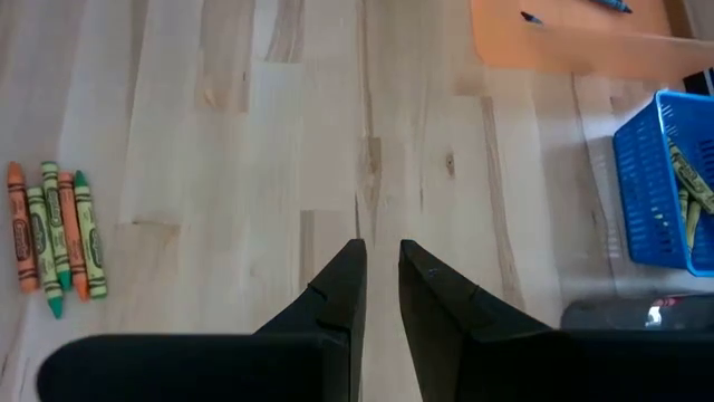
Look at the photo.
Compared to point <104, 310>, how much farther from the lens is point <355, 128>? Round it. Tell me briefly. 6 cm farther.
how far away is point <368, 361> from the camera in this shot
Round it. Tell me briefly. It's 27 cm away.
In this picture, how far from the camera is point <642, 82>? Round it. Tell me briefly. Roughly 37 cm.
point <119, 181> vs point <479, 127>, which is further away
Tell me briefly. I think point <479, 127>.
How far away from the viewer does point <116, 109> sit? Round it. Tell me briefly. It's about 28 cm away.
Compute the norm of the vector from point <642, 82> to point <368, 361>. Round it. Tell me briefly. Best guess: 39 cm.
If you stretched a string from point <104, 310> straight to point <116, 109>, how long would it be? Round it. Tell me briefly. Roughly 15 cm in a straight line.
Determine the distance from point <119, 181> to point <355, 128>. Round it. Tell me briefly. roughly 18 cm
